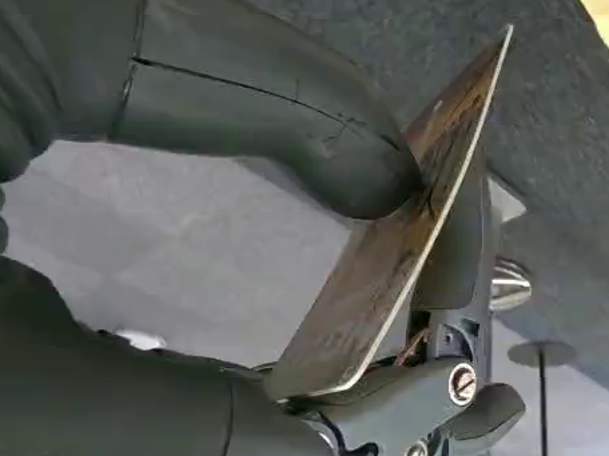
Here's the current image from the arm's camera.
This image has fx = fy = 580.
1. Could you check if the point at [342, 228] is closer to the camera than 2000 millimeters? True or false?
True.
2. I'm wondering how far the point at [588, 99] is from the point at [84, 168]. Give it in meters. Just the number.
1.308
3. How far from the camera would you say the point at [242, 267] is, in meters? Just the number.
2.028
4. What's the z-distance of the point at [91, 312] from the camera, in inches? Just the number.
102.6
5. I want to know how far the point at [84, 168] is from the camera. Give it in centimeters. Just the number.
170.1
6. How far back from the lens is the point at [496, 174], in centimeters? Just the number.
137.3
